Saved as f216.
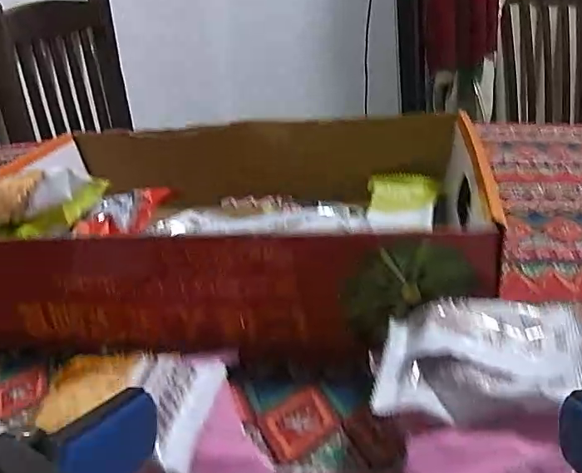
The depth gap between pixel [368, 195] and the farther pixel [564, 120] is 108.0 cm.
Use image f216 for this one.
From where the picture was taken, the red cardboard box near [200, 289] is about 27.0 cm away.
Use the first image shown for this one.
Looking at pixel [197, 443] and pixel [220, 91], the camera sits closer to pixel [197, 443].
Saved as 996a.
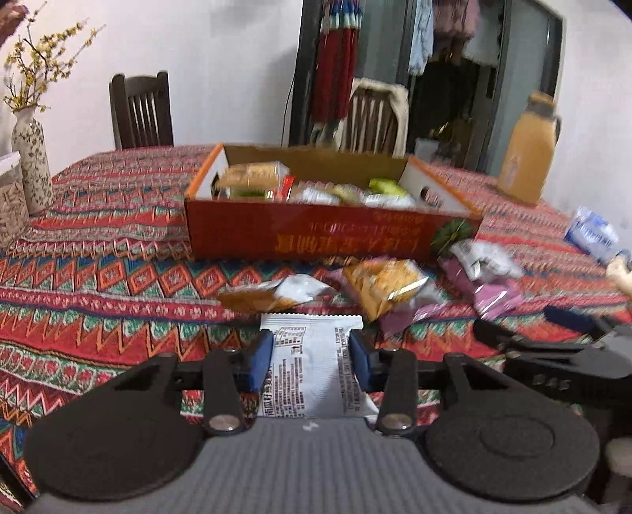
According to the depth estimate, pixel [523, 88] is 171.2 cm from the camera.
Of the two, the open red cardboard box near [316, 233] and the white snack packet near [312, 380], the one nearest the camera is the white snack packet.
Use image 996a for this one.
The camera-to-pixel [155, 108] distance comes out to 91.6 cm.
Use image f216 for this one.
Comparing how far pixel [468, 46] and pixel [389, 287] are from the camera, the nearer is pixel [389, 287].
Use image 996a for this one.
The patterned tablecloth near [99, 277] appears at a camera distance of 24.4 cm.
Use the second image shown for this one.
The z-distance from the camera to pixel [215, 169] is 36.7 cm.
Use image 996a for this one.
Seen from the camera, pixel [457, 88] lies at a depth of 303.9 cm.
